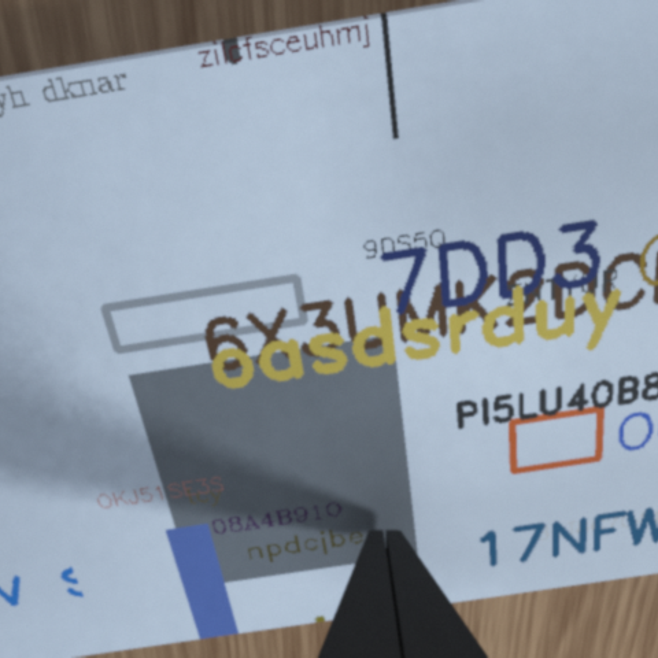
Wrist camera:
To center the box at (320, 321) on the tool axis, the gripper moves 0.6 inches to the left and 2.1 inches up.
The vertical component of pixel (292, 21)'s offset from the gripper axis, in the wrist image, is 4.5 inches up.
The arm's lateral step to align the jaws with pixel (566, 494) is 1.7 inches to the right.
The distance from the fingertips to pixel (520, 598) is 3.0 inches.
Compared with the fingertips, pixel (292, 21) sits off to the side by 0.9 inches to the left.
On the wrist cam picture, pixel (566, 494) is away from where the fingers aim, vertically, by 0.4 inches up.
The distance between the lens and the box is 4.2 inches.
